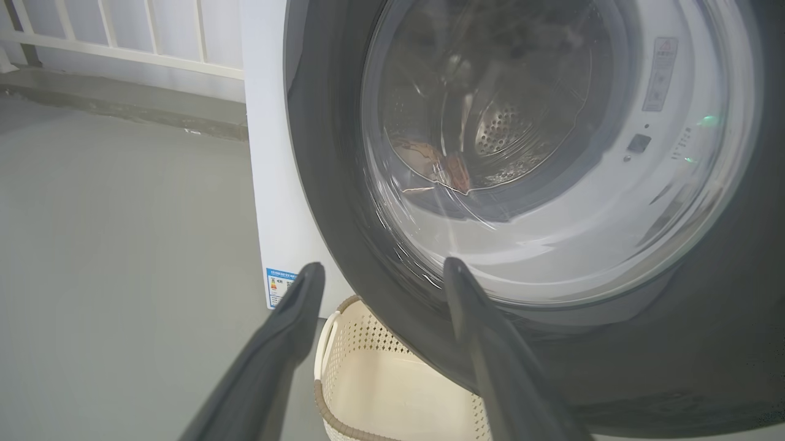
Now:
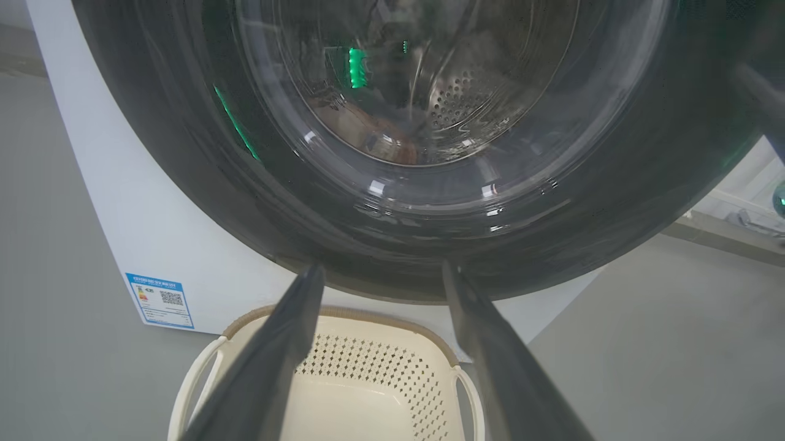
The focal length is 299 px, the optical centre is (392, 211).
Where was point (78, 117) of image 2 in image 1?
[257, 161]
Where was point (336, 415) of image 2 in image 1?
[414, 383]
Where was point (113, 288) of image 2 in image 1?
[241, 282]
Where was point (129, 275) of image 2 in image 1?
[268, 270]
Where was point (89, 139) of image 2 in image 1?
[262, 175]
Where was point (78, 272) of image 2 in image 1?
[216, 270]
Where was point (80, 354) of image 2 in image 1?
[226, 328]
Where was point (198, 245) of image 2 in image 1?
[320, 245]
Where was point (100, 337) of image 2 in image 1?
[238, 317]
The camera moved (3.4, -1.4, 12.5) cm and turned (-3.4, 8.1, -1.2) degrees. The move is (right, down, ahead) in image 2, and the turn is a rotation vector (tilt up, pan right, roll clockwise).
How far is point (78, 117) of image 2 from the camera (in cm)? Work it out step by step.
Match in image 1: (257, 161)
Lens distortion: too large to triangulate
Depth ~ 24.0 cm
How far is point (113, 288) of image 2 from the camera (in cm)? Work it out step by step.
Match in image 1: (241, 282)
Lens distortion: too large to triangulate
Depth ~ 43.7 cm
